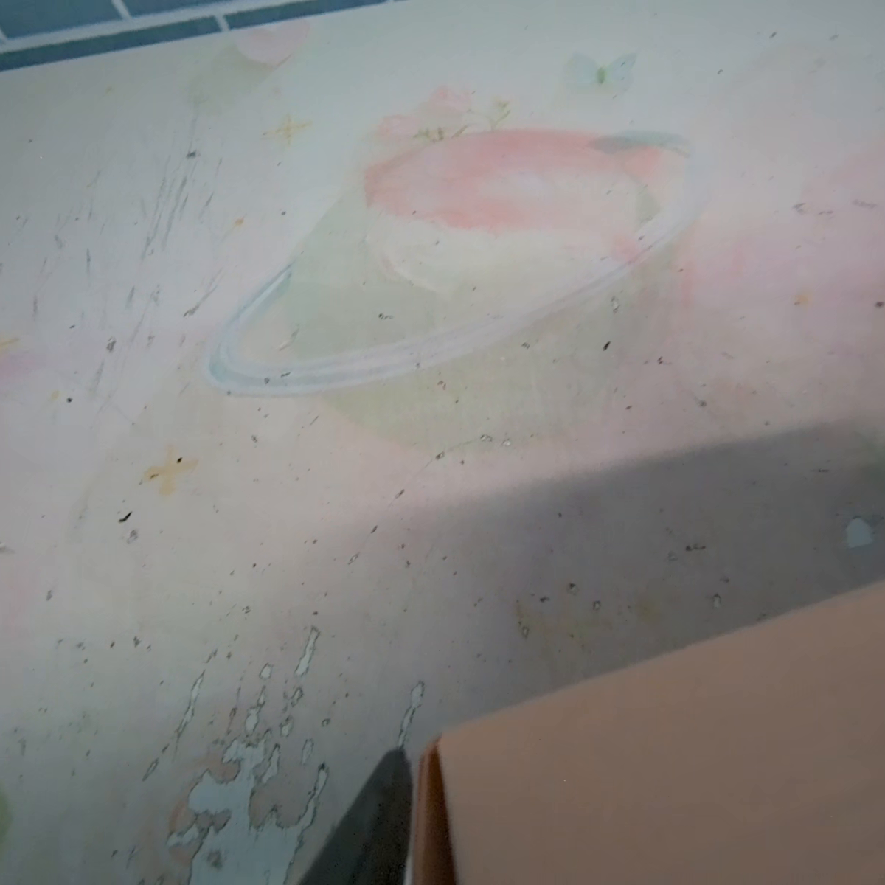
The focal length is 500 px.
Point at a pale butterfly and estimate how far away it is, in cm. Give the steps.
Location: (611, 78)
Edge pixels: (566, 72), (630, 72)
Size in the image = 630 - 566 = 64 px
Physical size ≈ 4.0 cm
Depth = focal length · physical size / size in the image = 500 · 4.0 / 64 = 31.2 cm
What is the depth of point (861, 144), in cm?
26.8
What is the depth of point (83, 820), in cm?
17.5
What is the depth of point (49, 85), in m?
0.36
